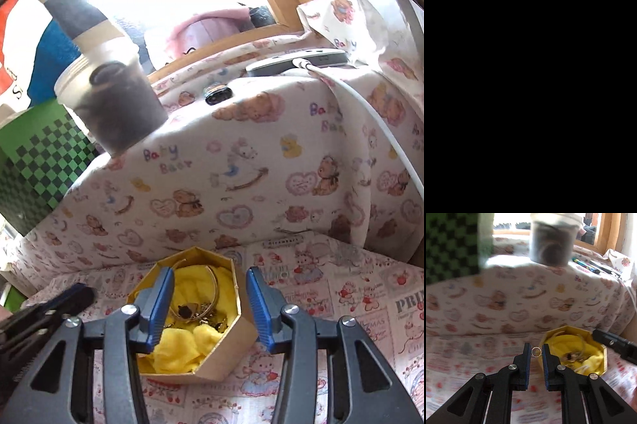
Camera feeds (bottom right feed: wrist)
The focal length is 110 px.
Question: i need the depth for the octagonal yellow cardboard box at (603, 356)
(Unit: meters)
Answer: The camera is 0.145 meters from the octagonal yellow cardboard box at (603, 356).

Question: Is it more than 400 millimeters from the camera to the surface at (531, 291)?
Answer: no

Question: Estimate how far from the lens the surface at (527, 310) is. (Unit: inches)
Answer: Maybe 7.7 inches.

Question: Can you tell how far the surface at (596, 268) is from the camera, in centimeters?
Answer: It's about 18.3 centimeters away.

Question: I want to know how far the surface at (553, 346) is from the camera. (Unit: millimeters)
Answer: Looks like 192 millimeters.

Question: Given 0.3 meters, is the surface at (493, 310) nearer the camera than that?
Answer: yes

